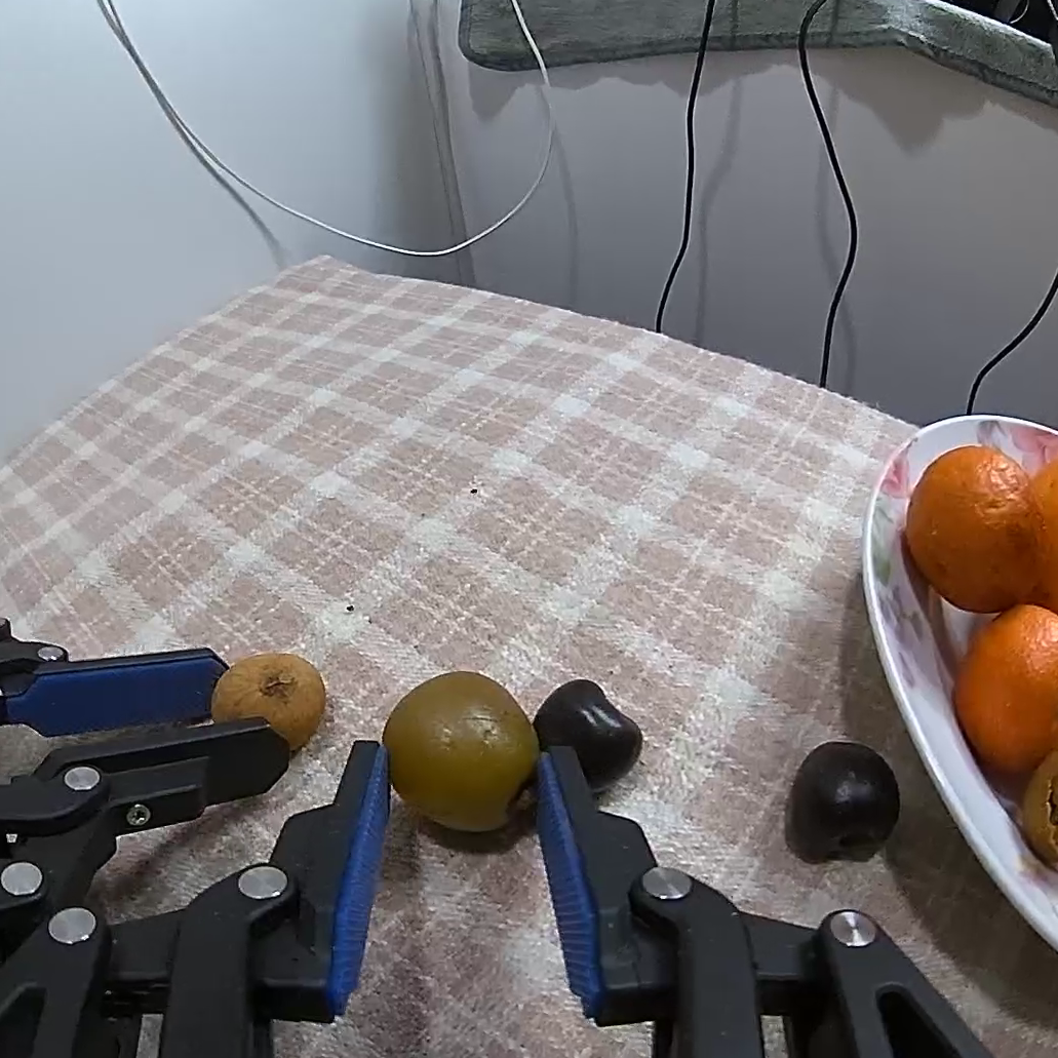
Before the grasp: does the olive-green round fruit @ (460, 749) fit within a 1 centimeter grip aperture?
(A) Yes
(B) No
(B) No
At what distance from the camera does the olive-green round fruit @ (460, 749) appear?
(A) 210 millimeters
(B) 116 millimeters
(B) 116 millimeters
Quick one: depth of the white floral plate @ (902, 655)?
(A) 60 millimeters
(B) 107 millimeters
(B) 107 millimeters
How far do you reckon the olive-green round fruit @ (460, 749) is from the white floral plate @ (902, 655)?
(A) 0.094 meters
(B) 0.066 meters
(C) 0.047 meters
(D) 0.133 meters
(A) 0.094 meters
